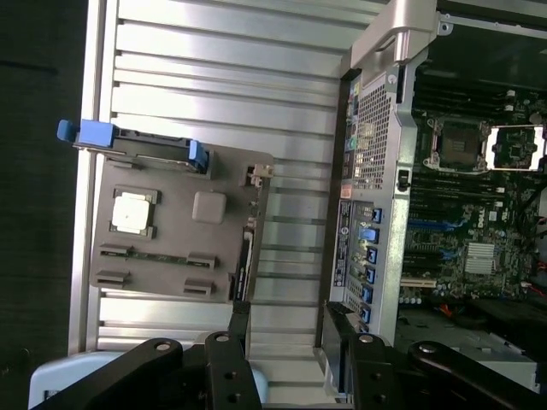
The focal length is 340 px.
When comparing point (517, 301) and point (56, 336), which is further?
point (56, 336)

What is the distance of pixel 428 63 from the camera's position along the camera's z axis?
431mm

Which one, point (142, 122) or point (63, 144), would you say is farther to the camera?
point (63, 144)

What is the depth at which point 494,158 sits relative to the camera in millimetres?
477

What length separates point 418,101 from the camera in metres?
0.464

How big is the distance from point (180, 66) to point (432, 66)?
0.333 meters

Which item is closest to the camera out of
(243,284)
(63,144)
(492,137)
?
(243,284)

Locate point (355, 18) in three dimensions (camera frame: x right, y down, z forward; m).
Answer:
(0.117, -0.268, 0.468)

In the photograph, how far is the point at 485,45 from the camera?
36.6 centimetres

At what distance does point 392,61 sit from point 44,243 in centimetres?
137.6

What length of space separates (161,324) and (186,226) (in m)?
0.140

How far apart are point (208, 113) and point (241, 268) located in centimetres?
21.4

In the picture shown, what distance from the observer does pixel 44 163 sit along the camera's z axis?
1.242 metres

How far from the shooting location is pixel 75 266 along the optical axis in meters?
0.444

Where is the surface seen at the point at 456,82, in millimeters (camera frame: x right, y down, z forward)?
(258, -178, 467)

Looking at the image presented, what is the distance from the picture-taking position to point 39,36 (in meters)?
1.218

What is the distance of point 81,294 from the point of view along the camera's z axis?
0.446 m

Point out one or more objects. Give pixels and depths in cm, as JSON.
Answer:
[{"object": "gpu", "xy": [244, 260], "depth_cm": 38.8}]
